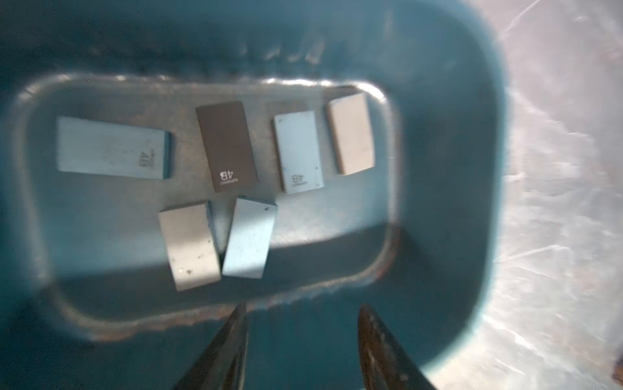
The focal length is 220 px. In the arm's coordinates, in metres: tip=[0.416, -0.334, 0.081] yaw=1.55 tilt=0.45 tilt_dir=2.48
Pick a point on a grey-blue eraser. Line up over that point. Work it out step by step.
Grey-blue eraser: at (295, 126)
Where the gripper would land: (282, 261)
Error right in the image ≈ 0.007 m
Error up in the image ≈ 0.081 m
Image right, in the arm's axes = (cos(yaw), sin(yaw)) = (cos(1.55), sin(1.55)) = (0.021, 1.000)
Image up, in the arm's axes = (-sin(yaw), cos(yaw)) = (-1.000, 0.021)
Move = error right × image right + error up × image up = 0.007 × (0.021, 1.000) + 0.081 × (-1.000, 0.021) = (-0.081, 0.009) m
Target = tip + move = (0.416, -0.334) + (-0.081, 0.009) = (0.335, -0.325) m
Distance to move = √((-0.081)² + 0.009²) = 0.081 m
Lined up before the move (within 0.02 m)? 0.081 ≥ 0.02, so no
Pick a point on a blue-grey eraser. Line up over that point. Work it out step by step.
Blue-grey eraser: at (100, 148)
Where the gripper would land: (282, 261)
Error right in the image ≈ -0.089 m
Error up in the image ≈ 0.069 m
Image right, in the arm's axes = (cos(yaw), sin(yaw)) = (cos(1.55), sin(1.55)) = (0.021, 1.000)
Image up, in the arm's axes = (-sin(yaw), cos(yaw)) = (-1.000, 0.021)
Move = error right × image right + error up × image up = -0.089 × (0.021, 1.000) + 0.069 × (-1.000, 0.021) = (-0.071, -0.088) m
Target = tip + move = (0.416, -0.334) + (-0.071, -0.088) = (0.345, -0.422) m
Distance to move = √((-0.071)² + (-0.088)²) = 0.113 m
Lined up before the move (within 0.02 m)? 0.113 ≥ 0.02, so no
